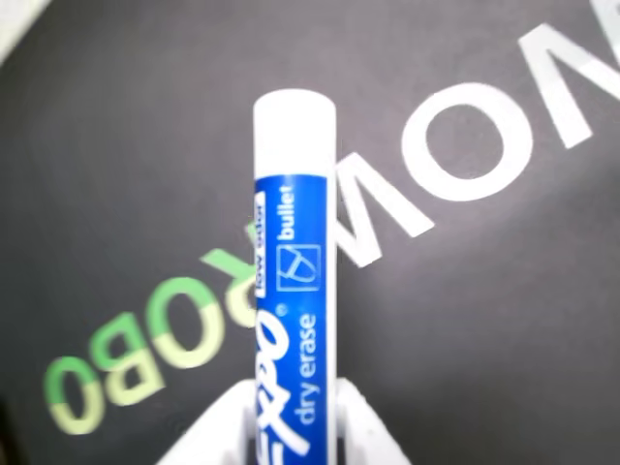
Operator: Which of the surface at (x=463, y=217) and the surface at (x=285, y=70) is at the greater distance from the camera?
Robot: the surface at (x=285, y=70)
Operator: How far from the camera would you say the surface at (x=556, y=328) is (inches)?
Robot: approx. 4.1 inches
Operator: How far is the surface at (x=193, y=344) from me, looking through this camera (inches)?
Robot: approx. 5.8 inches
